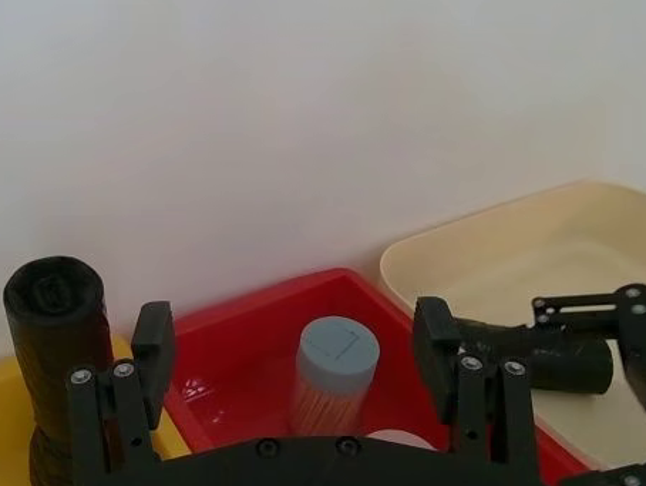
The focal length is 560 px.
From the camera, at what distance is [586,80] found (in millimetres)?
529

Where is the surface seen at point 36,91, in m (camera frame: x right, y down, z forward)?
(-0.134, -0.070, 0.252)

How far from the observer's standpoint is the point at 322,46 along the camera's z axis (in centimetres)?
34.0

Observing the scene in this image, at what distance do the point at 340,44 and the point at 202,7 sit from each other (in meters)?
0.097

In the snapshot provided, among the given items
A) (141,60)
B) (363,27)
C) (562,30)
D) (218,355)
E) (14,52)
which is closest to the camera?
(14,52)

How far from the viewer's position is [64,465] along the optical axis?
277 millimetres

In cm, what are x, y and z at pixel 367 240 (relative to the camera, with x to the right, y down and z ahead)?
(3.6, -0.2, 46.5)

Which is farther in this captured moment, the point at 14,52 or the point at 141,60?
the point at 141,60

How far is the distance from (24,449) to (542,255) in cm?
54.1

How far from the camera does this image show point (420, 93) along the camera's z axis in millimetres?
412

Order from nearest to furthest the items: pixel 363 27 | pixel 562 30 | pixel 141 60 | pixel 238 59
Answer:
pixel 141 60 → pixel 238 59 → pixel 363 27 → pixel 562 30

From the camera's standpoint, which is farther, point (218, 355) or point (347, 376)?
point (218, 355)

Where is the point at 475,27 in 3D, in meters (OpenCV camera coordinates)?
(0.107, -0.151, 0.411)

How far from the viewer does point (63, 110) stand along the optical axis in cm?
26.4

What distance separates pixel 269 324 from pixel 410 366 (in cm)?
10.8

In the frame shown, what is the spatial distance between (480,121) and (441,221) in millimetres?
94

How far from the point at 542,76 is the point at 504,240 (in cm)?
16.7

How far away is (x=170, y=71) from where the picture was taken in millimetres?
288

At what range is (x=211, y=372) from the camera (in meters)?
0.402

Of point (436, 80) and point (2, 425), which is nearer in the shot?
point (2, 425)

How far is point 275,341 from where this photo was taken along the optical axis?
16.99 inches

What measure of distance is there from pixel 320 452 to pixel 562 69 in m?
0.472

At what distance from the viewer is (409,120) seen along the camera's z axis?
16.54 inches
